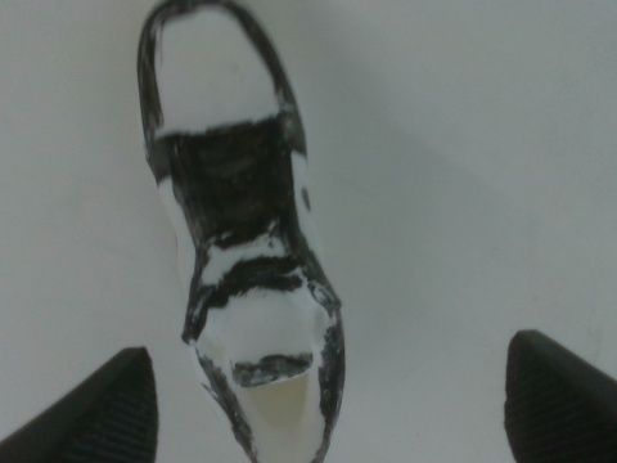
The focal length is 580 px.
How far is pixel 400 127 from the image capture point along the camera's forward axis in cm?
21.9

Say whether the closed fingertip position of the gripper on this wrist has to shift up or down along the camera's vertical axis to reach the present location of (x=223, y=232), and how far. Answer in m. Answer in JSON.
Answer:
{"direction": "up", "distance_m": 0.029}

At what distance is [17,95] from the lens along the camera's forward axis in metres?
0.20

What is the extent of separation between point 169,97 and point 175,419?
0.12m

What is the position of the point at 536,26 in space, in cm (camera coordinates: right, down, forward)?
(8.7, -7.8, 22.1)

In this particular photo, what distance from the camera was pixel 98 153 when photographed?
0.21 m

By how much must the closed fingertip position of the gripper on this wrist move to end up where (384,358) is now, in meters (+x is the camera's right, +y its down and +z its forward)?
(0.024, 0.022, 0.114)

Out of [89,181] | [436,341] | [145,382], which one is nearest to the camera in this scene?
[145,382]

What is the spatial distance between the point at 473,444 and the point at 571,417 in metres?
0.17

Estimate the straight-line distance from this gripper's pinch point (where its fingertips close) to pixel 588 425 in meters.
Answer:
0.05

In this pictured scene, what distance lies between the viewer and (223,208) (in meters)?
0.17

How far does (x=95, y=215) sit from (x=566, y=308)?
0.19 m

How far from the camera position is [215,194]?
0.552 feet

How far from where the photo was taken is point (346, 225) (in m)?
0.22

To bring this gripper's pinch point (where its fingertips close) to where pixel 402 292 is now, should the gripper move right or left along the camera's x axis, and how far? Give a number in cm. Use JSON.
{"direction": "right", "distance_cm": 3.0}

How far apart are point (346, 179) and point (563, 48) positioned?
99mm

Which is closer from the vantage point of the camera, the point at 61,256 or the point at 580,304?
the point at 61,256

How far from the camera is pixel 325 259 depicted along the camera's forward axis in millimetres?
222

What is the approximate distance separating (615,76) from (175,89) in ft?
0.56

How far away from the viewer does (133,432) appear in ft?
0.34

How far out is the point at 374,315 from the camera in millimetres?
229

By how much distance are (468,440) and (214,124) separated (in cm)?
16.8

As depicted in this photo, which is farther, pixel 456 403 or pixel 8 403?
pixel 456 403

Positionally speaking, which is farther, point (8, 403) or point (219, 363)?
point (8, 403)

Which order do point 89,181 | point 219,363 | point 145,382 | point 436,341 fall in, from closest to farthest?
point 145,382 → point 219,363 → point 89,181 → point 436,341

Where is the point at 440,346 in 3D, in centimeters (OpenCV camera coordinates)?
(5.3, 4.7, 23.5)

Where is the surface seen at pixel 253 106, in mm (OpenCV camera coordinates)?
(-16, -36, 170)
